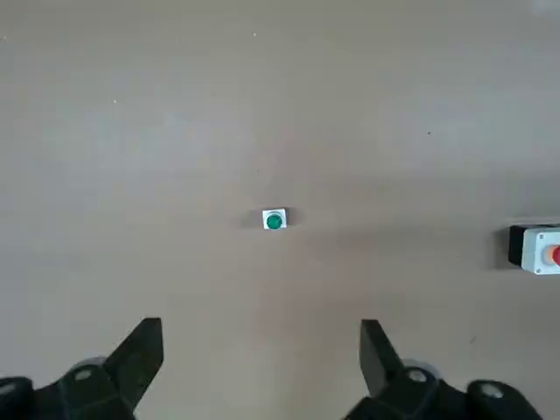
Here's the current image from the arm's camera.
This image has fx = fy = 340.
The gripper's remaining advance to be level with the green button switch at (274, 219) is 0.38 m.
